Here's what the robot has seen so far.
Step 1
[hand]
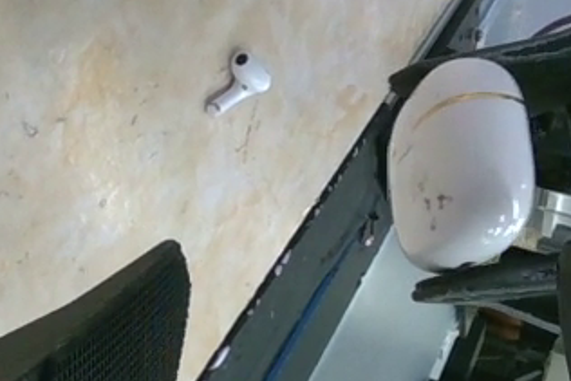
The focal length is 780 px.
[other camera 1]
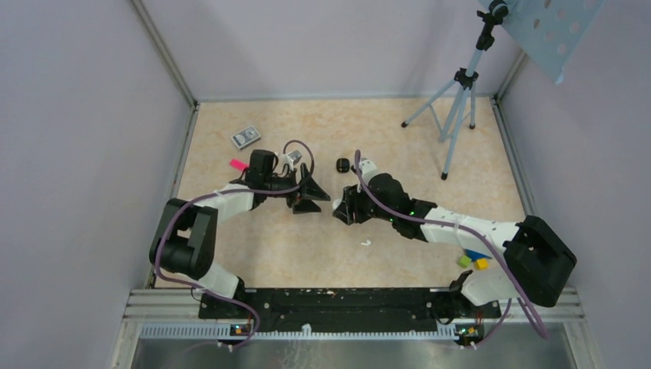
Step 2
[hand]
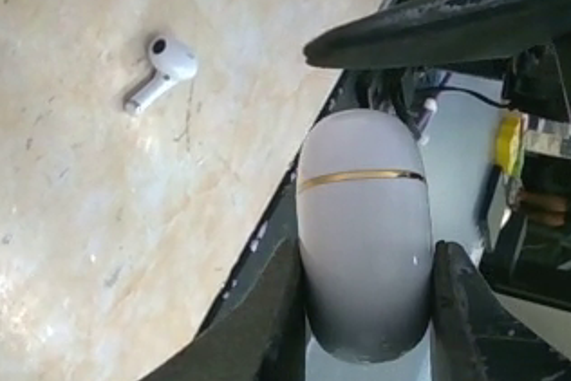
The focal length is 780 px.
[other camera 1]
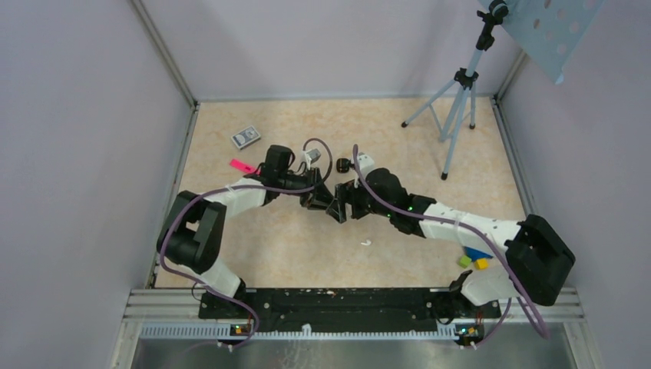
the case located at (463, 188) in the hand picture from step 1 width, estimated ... 3 cm
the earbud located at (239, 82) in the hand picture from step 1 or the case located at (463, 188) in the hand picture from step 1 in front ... the case
